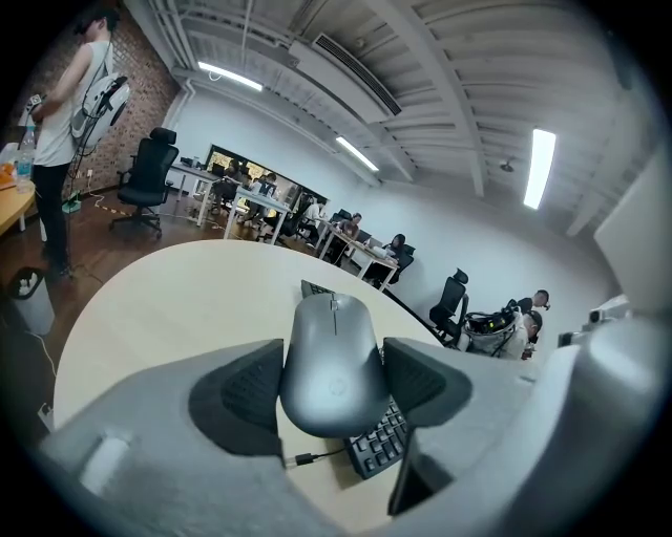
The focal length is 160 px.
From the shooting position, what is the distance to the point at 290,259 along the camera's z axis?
0.636 metres

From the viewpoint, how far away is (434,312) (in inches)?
83.52

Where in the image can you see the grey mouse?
(333, 358)

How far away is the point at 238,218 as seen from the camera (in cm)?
318.0

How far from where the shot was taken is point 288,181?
402.9 centimetres

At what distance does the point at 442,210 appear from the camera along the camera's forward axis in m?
2.901

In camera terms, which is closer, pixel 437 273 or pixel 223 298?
pixel 223 298

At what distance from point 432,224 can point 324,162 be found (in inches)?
131.46

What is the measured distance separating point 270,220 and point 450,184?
3.728m

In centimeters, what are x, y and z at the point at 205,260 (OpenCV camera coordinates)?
(-33.7, -1.2, 34.6)

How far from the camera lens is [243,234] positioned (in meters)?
2.697

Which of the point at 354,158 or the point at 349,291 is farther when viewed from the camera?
the point at 354,158

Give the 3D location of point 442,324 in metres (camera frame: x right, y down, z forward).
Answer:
(1.557, 0.863, 1.966)

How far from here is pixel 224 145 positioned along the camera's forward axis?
273.4cm

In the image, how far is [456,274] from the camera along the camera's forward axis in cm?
210.9

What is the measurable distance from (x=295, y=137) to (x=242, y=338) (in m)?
4.748

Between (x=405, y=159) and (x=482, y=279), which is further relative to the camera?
(x=405, y=159)

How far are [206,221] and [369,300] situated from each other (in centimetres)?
306.3
